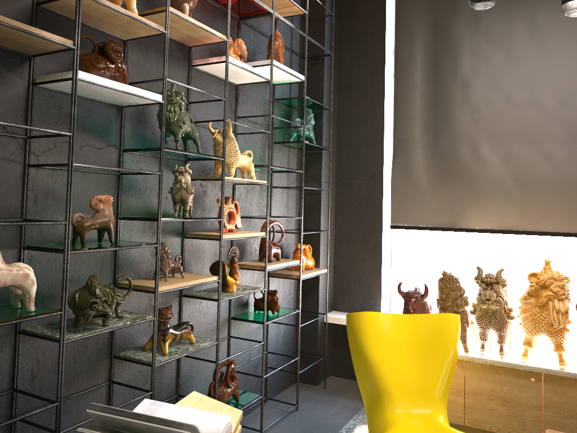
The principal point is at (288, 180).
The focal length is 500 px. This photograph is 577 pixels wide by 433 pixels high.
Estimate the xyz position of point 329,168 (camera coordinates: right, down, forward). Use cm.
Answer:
(35, -10, 431)

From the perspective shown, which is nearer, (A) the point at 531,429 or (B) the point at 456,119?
(A) the point at 531,429

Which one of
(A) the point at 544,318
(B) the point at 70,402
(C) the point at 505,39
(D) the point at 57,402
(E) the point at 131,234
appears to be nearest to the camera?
(D) the point at 57,402

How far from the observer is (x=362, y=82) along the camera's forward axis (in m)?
4.36

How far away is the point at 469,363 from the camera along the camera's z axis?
3.25m

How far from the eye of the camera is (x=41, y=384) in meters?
2.09

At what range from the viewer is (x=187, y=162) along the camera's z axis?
2918 mm

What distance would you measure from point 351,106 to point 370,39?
61cm

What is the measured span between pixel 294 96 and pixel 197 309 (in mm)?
1953

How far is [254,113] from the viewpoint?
3578mm

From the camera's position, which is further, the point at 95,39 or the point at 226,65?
the point at 226,65

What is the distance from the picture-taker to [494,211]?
149 inches

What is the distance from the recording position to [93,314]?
197 centimetres

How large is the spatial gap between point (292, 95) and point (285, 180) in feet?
2.34

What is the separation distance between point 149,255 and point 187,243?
1.05 ft

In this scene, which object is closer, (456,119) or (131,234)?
(131,234)

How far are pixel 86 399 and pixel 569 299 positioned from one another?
273cm

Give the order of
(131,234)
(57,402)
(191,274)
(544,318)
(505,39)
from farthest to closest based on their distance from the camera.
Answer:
1. (505,39)
2. (544,318)
3. (191,274)
4. (131,234)
5. (57,402)

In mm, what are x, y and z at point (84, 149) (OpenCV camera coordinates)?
(-936, -143, 2289)

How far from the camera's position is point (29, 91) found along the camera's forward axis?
6.69 feet

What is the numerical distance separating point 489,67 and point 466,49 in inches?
9.3

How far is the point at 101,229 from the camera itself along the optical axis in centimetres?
216

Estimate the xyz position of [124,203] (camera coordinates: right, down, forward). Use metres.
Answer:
(-0.82, 0.11, 2.50)
